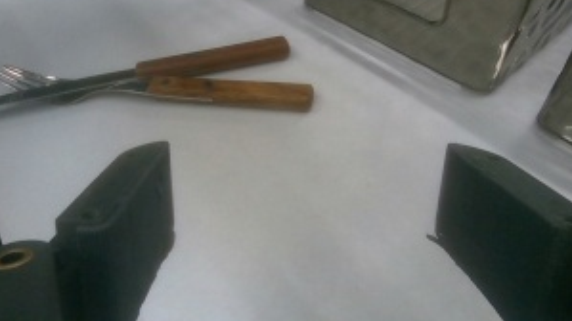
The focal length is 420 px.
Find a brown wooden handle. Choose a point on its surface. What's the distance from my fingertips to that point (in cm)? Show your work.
Where the fingertips would meet: at (300, 164), depth ≈ 11.2 cm
Brown wooden handle: at (263, 50), depth ≈ 26.4 cm
Forward = object depth − fingertip depth = 26.4 − 11.2 = 15.2 cm
Right of the fingertips ≈ -1.1 cm
Down from the fingertips ≈ -6.3 cm
Straight-line distance = √(forward² + right² + down²) = √(15.2² + (-1.1)² + (-6.3)²) = 16.5 cm
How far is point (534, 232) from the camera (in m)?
0.070
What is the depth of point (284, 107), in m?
0.240
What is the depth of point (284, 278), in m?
0.175
